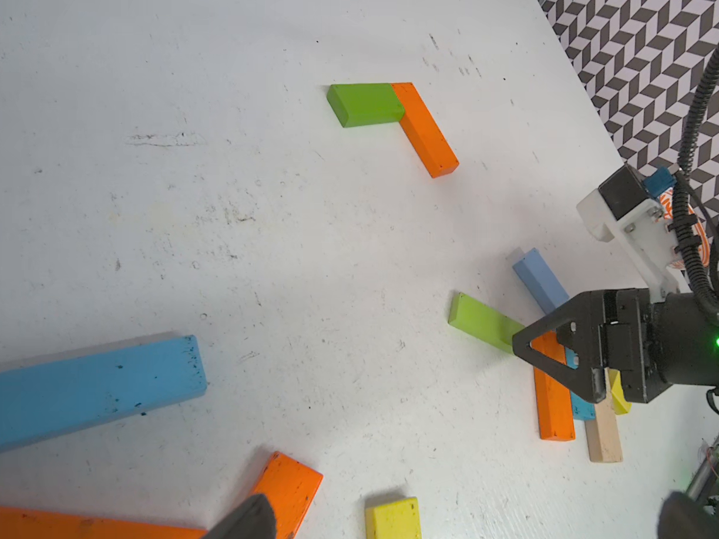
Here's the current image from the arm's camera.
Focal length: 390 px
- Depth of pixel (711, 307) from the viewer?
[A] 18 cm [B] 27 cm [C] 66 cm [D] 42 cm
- [A]
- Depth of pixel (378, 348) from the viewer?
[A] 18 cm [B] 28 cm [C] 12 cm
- [B]
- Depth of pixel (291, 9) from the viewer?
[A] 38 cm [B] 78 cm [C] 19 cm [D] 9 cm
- [A]
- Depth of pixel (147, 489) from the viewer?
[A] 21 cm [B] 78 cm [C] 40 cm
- [A]
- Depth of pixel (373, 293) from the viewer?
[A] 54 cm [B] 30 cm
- [B]
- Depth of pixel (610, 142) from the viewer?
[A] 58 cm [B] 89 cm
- [A]
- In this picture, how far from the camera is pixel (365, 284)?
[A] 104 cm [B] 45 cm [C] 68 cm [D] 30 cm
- [D]
